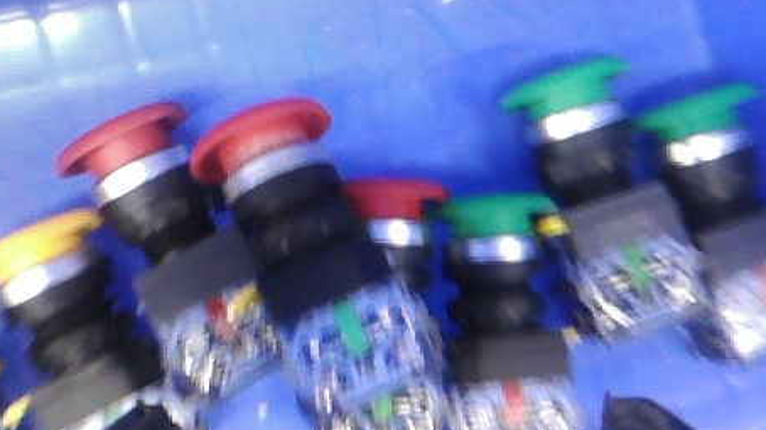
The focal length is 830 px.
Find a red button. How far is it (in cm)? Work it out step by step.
Position in the image: (139, 132)
Opposite edges: (59, 172), (187, 110)
Size in the image = √((187 − 59)² + (172 − 110)²) = 142 px
Physical size ≈ 3.7 cm
Distance from the camera = focal length × physical size ÷ size in the image = 830 × 3.7 ÷ 142 = 21.6 cm
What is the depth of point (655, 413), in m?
0.105
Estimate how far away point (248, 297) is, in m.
0.223
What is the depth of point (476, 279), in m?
0.231
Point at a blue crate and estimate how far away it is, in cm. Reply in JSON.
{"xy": [10, 26], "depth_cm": 24.2}
